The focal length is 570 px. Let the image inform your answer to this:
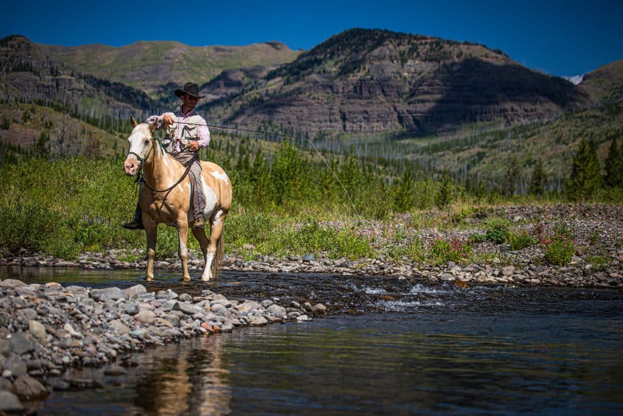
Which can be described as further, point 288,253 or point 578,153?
point 578,153

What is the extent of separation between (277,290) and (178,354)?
17.8 ft

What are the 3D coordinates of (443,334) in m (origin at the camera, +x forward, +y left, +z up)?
(9.38, -2.18, -2.07)

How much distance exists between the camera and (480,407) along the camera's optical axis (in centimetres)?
535

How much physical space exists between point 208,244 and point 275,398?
9.49 metres

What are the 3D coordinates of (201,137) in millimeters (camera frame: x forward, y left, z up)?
(13609, 2633, 1668)

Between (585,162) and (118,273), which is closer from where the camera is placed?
(118,273)

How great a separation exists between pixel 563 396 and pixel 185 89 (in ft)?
35.9

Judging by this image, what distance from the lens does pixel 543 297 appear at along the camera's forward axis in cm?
1371

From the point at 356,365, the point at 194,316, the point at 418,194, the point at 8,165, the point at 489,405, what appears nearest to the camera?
the point at 489,405

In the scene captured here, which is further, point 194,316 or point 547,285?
point 547,285

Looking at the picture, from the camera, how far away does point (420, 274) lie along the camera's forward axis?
17.8 meters

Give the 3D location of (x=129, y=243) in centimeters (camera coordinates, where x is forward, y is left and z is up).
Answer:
(2091, 667, -129)

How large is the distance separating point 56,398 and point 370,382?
10.4 ft

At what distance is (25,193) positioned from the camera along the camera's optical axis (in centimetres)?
2358

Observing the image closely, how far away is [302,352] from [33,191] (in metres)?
20.1

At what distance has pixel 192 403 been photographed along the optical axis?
539cm

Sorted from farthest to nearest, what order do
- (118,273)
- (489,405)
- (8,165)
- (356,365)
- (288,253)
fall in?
(8,165) → (288,253) → (118,273) → (356,365) → (489,405)

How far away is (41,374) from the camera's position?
617 centimetres

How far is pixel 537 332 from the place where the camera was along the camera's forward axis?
9.55 meters

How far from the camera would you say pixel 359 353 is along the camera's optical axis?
7734 mm

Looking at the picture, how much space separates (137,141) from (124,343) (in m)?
4.89

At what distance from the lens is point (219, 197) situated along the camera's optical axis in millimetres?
14336
